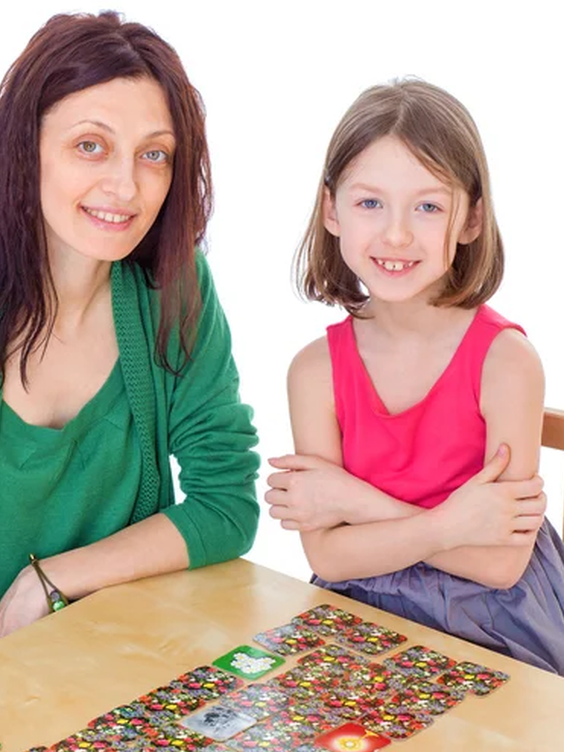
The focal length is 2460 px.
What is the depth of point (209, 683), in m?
2.052
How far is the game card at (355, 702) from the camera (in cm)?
202.7
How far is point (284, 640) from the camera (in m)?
2.124
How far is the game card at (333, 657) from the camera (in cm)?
209.8
